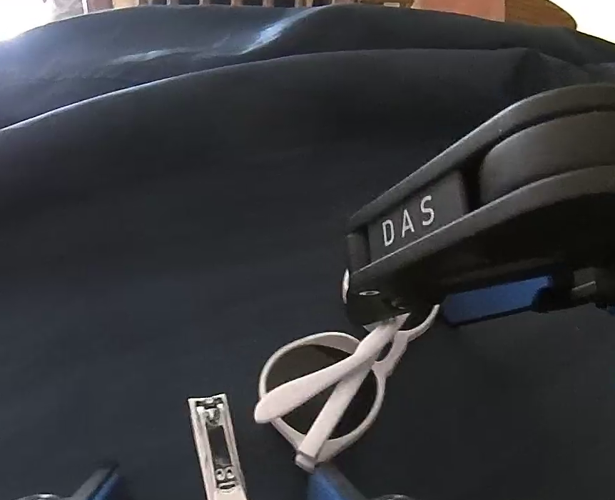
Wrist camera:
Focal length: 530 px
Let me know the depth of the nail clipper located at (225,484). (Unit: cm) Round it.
That's 15 cm.
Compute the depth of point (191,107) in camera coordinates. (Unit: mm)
The camera is 245 mm from point (191,107).
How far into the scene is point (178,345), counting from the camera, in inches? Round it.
The camera is 8 in from point (178,345).
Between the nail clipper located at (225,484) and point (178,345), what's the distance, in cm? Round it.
Looks like 6 cm.
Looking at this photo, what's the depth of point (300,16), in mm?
The camera is 335 mm from point (300,16).
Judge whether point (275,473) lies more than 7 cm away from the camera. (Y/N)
Y
